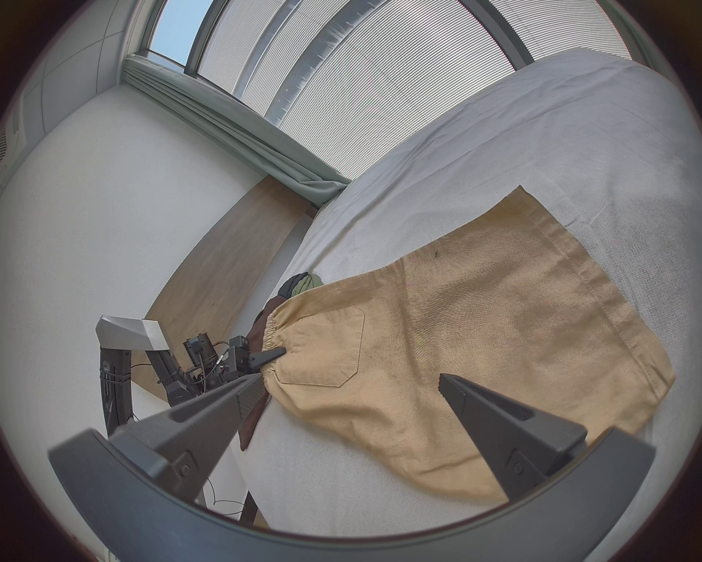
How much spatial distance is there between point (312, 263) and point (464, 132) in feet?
2.07

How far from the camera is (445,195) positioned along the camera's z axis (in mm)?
310

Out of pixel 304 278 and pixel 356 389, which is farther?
pixel 304 278

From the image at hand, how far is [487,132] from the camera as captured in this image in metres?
0.31

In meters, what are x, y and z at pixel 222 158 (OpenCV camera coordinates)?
(-0.932, -0.891, 1.063)

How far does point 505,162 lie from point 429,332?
308mm

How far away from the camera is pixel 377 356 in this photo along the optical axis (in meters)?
0.23

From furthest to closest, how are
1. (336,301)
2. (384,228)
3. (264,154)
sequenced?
1. (264,154)
2. (384,228)
3. (336,301)

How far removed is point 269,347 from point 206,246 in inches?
33.62

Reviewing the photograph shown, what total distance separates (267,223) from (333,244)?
0.72m

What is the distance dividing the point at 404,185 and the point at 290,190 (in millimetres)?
1094

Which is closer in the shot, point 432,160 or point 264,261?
point 432,160

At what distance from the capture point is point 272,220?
1.15 m

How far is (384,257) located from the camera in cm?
35.6

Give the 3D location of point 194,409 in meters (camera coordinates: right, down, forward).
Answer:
(-0.054, 0.045, 0.046)

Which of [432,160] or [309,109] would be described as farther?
[309,109]

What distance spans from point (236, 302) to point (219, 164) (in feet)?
3.31

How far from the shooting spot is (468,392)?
0.07m

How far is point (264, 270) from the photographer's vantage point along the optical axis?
3.348 ft

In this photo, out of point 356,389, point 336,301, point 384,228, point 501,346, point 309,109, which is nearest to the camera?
point 501,346

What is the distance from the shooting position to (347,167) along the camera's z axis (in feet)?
3.81

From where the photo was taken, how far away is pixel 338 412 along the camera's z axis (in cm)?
18.7

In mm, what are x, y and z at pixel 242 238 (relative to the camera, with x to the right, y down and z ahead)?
(-620, -248, 992)
